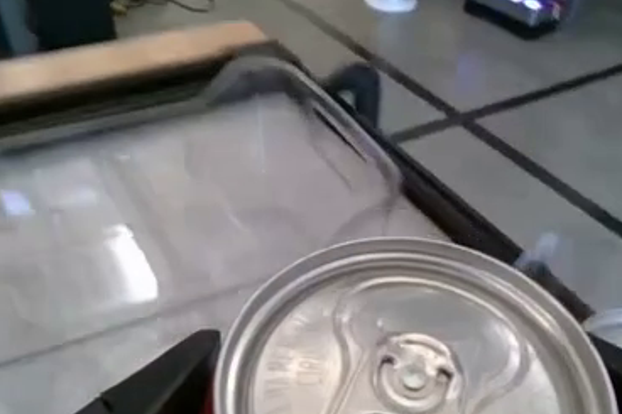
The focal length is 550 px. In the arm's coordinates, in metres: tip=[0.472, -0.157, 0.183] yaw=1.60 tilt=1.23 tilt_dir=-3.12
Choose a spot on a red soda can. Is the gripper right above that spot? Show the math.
Red soda can: at (408, 409)
Going straight down, the gripper lands at: (398, 361)
Gap right in the picture ≈ -0.002 m
Gap up in the picture ≈ -0.023 m
Picture right, in the arm's axes = (cos(yaw), sin(yaw)) = (cos(1.60), sin(1.60)) = (-0.029, 1.000)
Picture up, in the arm's axes = (-sin(yaw), cos(yaw)) = (-1.000, -0.029)
Move = gap right × picture right + gap up × picture up = -0.002 × (-0.029, 1.000) + (-0.023) × (-1.000, -0.029) = (0.023, -0.001) m
Goal = tip + move = (0.472, -0.157) + (0.023, -0.001) = (0.495, -0.158) m
Distance to move = √(0.023² + (-0.001)²) = 0.023 m
Lined up (within 0.02 m)? 0.023 ≥ 0.02, so no
